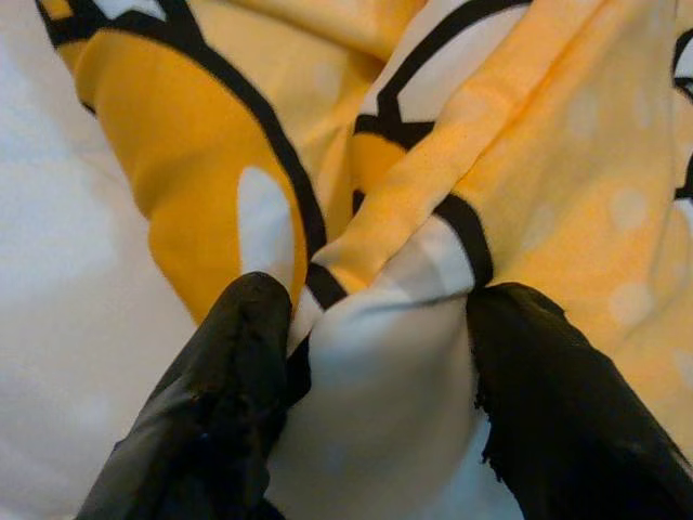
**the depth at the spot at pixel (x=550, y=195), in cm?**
The camera is 9.5 centimetres from the spot at pixel (x=550, y=195).

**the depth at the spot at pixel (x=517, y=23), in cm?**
The camera is 9.0 centimetres from the spot at pixel (x=517, y=23).

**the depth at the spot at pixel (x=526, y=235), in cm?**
The camera is 9.3 centimetres from the spot at pixel (x=526, y=235).

